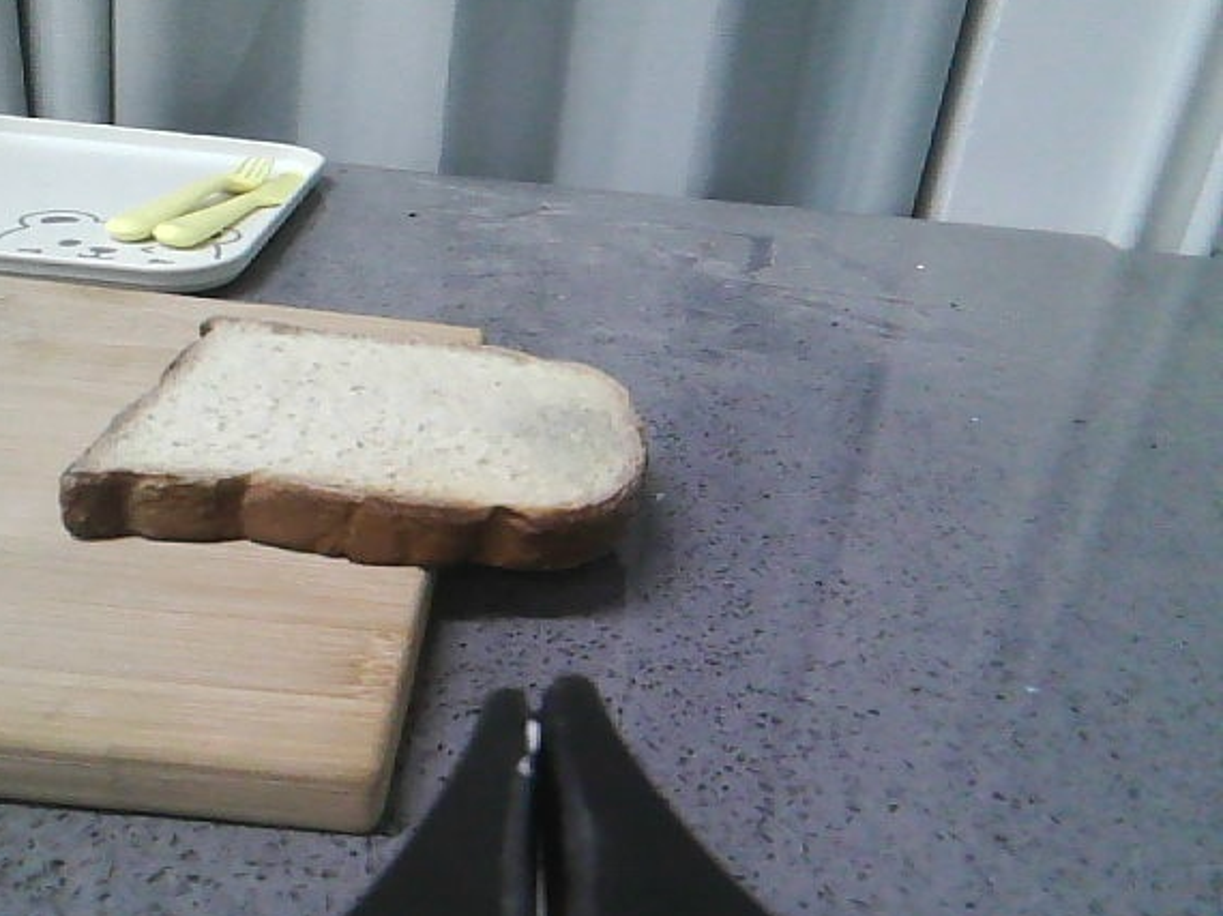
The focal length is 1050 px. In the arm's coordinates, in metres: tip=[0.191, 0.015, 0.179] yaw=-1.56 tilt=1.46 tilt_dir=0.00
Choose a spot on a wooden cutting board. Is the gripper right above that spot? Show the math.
Wooden cutting board: at (89, 588)
Going straight down, the gripper lands: below the picture
Gap right in the picture ≈ -0.099 m
Gap up in the picture ≈ 0.109 m
Picture right, in the arm's axes = (cos(yaw), sin(yaw)) = (cos(-1.56), sin(-1.56)) = (0.011, -1.000)
Picture up, in the arm's axes = (-sin(yaw), cos(yaw)) = (1.000, 0.011)
Move = gap right × picture right + gap up × picture up = -0.099 × (0.011, -1.000) + 0.109 × (1.000, 0.011) = (0.108, 0.100) m
Target = tip + move = (0.191, 0.015) + (0.108, 0.100) = (0.299, 0.115) m
Length of the move = √(0.108² + 0.100²) = 0.147 m
Lined up (within 0.02 m)? 0.147 ≥ 0.02, so no
